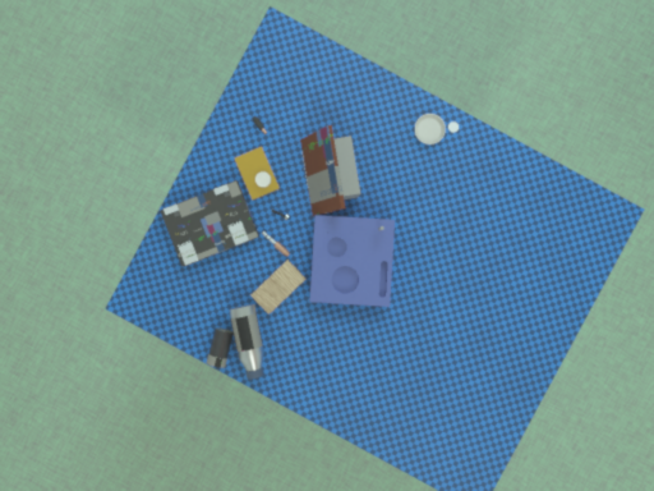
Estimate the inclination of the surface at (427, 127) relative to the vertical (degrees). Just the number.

89

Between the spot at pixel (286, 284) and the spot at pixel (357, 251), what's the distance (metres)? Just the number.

0.135

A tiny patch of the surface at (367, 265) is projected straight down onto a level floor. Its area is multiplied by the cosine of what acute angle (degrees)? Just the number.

0

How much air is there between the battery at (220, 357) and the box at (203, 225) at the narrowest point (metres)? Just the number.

0.119

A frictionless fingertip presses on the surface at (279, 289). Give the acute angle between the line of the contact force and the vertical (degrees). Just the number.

0

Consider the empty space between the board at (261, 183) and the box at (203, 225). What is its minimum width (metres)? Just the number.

0.010

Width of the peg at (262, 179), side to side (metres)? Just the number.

0.026

